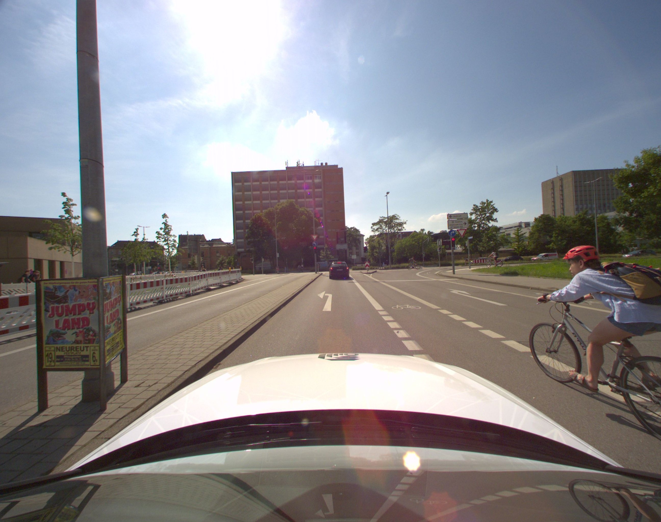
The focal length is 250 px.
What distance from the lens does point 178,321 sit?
266 inches

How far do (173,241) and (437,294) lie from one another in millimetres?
20182

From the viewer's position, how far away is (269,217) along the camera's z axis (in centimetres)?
7560

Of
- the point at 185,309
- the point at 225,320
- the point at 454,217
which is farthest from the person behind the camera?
the point at 454,217

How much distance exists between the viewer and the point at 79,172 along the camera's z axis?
257cm

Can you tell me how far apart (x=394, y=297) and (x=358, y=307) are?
2.70 meters

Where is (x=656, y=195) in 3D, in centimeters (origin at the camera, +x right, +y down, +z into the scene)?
(2581, -512, 1990)

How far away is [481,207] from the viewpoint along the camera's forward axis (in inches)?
2427

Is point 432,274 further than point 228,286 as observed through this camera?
Yes

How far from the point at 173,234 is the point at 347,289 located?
1583cm

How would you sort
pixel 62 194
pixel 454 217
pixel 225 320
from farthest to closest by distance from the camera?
pixel 454 217, pixel 62 194, pixel 225 320

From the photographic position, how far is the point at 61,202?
13365mm

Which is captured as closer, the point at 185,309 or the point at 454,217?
the point at 185,309

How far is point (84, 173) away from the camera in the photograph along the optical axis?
261 centimetres

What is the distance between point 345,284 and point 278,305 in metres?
8.36

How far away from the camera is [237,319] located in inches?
239

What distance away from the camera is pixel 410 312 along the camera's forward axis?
23.3 ft

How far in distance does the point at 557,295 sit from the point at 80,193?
5.10 metres

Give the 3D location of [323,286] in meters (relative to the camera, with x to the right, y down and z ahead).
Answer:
(-0.70, 1.59, 14.96)

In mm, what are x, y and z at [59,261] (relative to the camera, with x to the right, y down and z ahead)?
(-29082, 180, 26121)

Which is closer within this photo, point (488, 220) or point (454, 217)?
point (454, 217)

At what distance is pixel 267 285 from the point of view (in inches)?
680

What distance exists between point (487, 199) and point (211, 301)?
6969 cm
